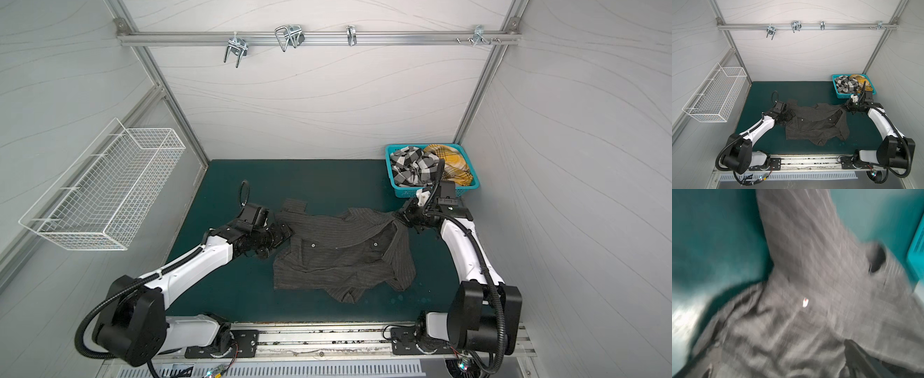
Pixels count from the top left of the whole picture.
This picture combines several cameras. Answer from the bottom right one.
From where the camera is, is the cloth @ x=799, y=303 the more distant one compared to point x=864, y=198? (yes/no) No
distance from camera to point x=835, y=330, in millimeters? Roughly 249 mm.
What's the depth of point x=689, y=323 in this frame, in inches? Point x=689, y=323 sits about 4.7 in away.
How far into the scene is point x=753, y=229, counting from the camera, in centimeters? The depth is 13.5 cm.
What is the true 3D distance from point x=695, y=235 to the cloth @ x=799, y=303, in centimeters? Estimated: 13.7 cm.
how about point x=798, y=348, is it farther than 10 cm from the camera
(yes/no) Yes
